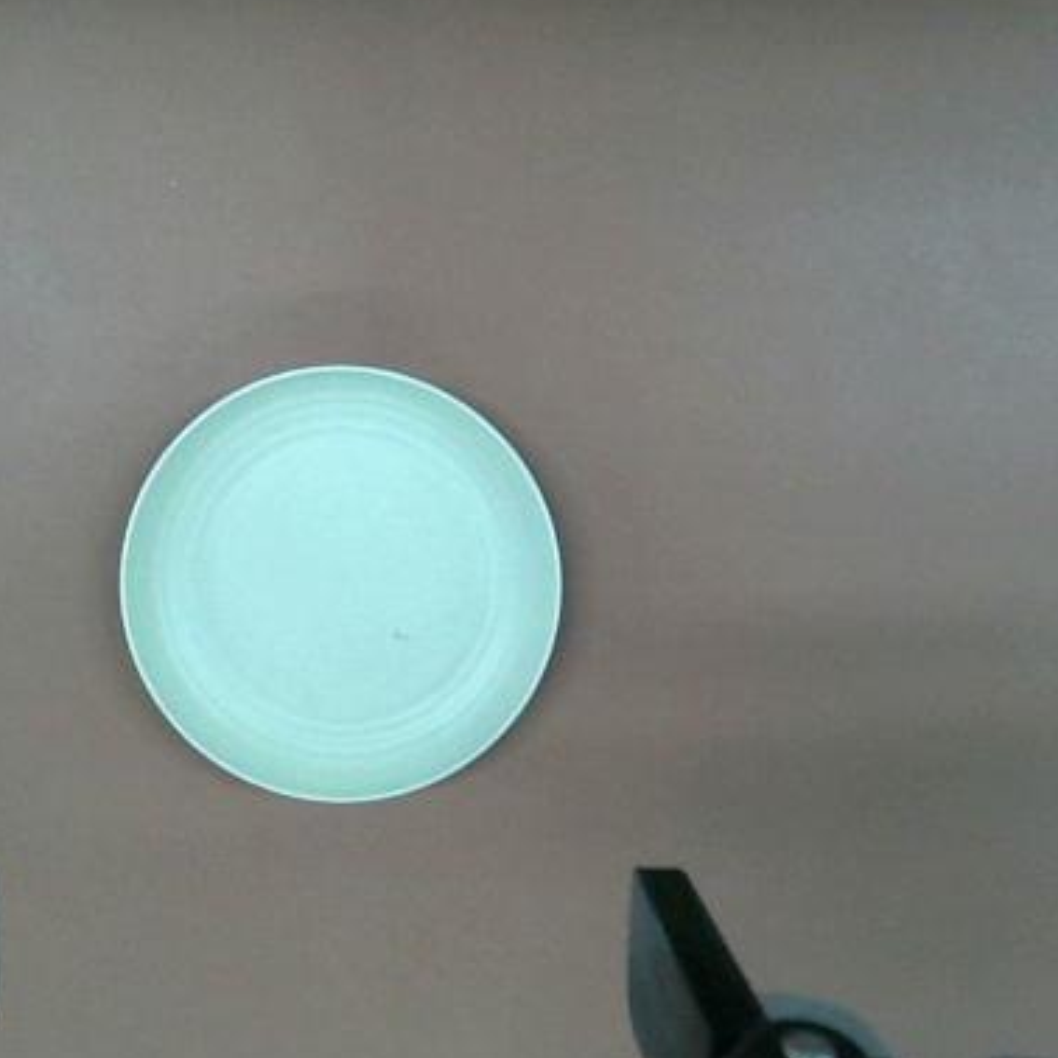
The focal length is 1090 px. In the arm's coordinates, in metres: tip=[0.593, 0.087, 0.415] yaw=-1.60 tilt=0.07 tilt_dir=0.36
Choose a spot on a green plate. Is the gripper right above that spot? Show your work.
Green plate: pixel (340, 575)
Going straight down, the gripper lands at: (386, 570)
Error right in the picture: about -0.025 m
Error up in the picture: about -0.003 m
Picture right, in the arm's axes = (cos(yaw), sin(yaw)) = (cos(-1.60), sin(-1.60)) = (-0.029, -1.000)
Picture up, in the arm's axes = (-sin(yaw), cos(yaw)) = (1.000, -0.029)
Move = error right * picture right + error up * picture up = -0.025 * (-0.029, -1.000) + (-0.003) * (1.000, -0.029) = (-0.002, 0.025) m
Target = tip + move = (0.593, 0.087) + (-0.002, 0.025) = (0.591, 0.112) m
Length of the move = sqrt((-0.002)^2 + 0.025^2) = 0.025 m
Lined up (within 0.02 m)? 0.025 >= 0.02, so no
